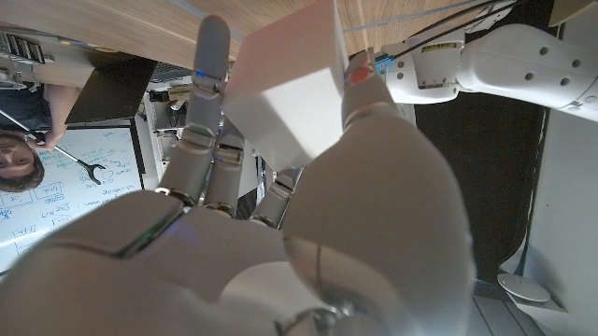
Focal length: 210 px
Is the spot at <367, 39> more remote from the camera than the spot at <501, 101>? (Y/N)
N.
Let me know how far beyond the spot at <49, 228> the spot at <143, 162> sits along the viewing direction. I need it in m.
0.59
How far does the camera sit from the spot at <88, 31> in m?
0.37
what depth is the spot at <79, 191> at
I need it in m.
1.48
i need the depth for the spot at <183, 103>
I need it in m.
1.77
